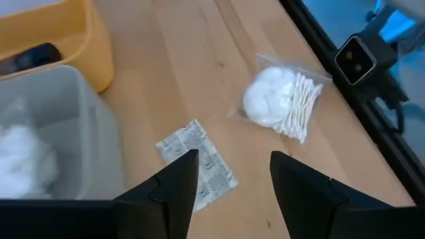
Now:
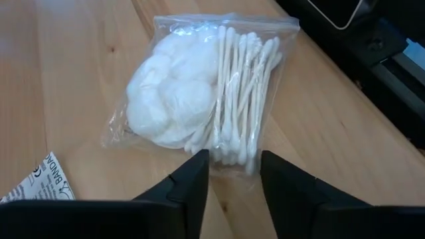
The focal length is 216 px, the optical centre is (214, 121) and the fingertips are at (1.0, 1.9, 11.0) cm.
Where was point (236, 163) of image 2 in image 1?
[296, 137]
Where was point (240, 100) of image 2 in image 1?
[301, 110]
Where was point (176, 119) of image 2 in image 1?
[273, 113]
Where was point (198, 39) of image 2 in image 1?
[284, 76]
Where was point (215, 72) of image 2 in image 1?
[292, 95]
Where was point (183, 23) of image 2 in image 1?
[273, 63]
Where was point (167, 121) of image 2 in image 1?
[267, 113]
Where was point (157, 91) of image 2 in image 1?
[264, 98]
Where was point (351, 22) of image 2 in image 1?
[357, 82]
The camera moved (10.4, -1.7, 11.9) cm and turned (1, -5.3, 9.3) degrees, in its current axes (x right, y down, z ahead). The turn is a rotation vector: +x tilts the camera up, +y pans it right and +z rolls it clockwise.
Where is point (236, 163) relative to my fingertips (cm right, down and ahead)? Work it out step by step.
Same point in image 1: (296, 137)
Lens distortion: small
Corrected for the turn = (296, 137) rotated by (-1, 5.3, -9.3) degrees = (322, 126)
Parallax in x = 322 − 236 = 86 px
Pixels from centre = 322 − 214 = 108 px
Depth = (focal length × move right − pixels from centre × move ahead) ÷ parallax = (216 × 10.4 − 108 × 11.9) ÷ 86 = (2246.4 − 1285.2) ÷ 86 = 961.2 ÷ 86 = 11.2 cm
Right of the camera = (x − centre x) × depth ÷ focal length = (236 − 214) × 11.2 ÷ 216 = 1.1 cm
Down from the camera = (y − centre y) × depth ÷ focal length = (163 − 121) × 11.2 ÷ 216 = 2.2 cm
From the fingertips = (right, down, depth) − fingertips = (1.1, 2.2, 11.2) − (1.0, 1.9, 11.0) = (0.1, 0.3, 0.2) cm
If I closed now, would that point be between the fingertips? yes
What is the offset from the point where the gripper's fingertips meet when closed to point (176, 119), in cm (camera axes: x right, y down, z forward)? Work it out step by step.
Same point in image 1: (273, 113)
Lens distortion: small
Corrected for the turn = (273, 113) rotated by (-1, 5.3, -9.3) degrees = (293, 105)
Parallax in x = 293 − 176 = 117 px
Pixels from centre = 293 − 214 = 79 px
Depth = (focal length × move right − pixels from centre × move ahead) ÷ parallax = (216 × 10.4 − 79 × 11.9) ÷ 117 = (2246.4 − 940.1) ÷ 117 = 1306.3 ÷ 117 = 11.2 cm
Right of the camera = (x − centre x) × depth ÷ focal length = (176 − 214) × 11.2 ÷ 216 = -2.0 cm
Down from the camera = (y − centre y) × depth ÷ focal length = (119 − 121) × 11.2 ÷ 216 = -0.1 cm
From the fingertips = (right, down, depth) − fingertips = (-2.0, -0.1, 11.2) − (1.0, 1.9, 11.0) = (-3.0, -2.0, 0.2) cm
If I closed now, would that point be between the fingertips? no
